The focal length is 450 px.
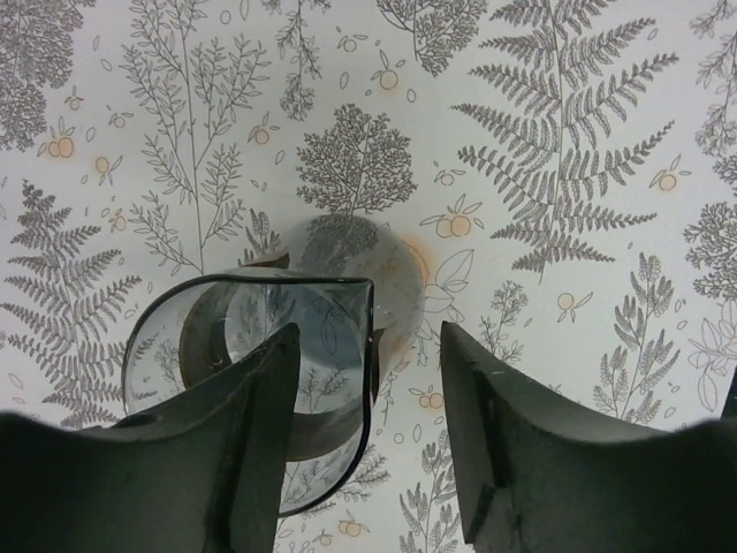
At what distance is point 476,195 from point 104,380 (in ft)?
0.82

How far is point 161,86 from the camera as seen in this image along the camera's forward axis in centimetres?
24.1

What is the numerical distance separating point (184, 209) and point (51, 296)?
108mm

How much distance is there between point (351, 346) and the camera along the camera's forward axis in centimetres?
25.1

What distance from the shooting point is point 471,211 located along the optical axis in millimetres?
230

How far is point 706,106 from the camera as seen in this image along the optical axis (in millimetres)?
206

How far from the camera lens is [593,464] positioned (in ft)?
0.16

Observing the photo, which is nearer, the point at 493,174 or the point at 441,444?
the point at 493,174

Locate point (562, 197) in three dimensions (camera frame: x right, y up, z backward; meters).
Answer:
(0.092, 0.040, -0.222)

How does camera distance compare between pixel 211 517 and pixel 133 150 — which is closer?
pixel 211 517

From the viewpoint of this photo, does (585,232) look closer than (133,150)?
Yes

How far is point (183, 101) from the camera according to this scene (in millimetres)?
241

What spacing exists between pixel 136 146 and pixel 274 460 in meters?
0.21

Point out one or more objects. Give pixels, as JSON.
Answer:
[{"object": "clear glass carafe", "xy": [230, 334]}]

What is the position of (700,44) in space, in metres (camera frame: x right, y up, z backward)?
(0.147, 0.105, -0.202)

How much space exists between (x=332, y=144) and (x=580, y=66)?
0.410 ft

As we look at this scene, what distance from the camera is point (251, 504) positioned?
9.4 cm

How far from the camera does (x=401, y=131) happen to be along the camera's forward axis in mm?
228
